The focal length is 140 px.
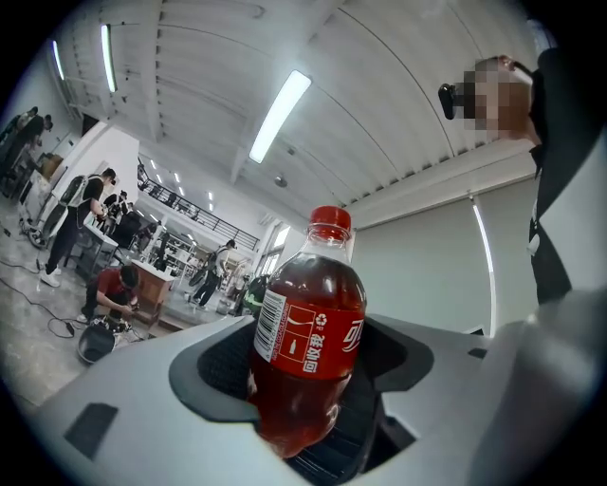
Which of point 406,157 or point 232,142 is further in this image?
point 232,142

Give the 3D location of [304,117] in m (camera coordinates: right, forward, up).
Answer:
(0.022, 1.228, 1.359)

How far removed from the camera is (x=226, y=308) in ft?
9.447

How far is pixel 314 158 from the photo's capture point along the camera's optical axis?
1.700 metres

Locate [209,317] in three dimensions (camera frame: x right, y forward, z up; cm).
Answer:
(-180.0, 230.4, -139.6)

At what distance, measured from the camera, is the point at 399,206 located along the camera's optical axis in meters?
1.598

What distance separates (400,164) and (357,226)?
42.20 inches

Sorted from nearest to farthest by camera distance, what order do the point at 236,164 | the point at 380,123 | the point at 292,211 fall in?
the point at 380,123
the point at 236,164
the point at 292,211

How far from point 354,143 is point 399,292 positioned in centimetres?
171.4

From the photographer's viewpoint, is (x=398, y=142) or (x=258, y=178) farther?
(x=258, y=178)

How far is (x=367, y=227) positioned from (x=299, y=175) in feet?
4.296

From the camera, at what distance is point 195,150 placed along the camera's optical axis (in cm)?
192.3

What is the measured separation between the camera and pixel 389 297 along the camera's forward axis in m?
1.410

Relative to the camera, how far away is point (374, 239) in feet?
6.274

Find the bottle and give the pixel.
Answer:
(309,352)

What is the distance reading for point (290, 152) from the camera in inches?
65.93

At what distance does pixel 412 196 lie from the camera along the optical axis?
1456 mm

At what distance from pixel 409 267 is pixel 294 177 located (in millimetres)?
1961
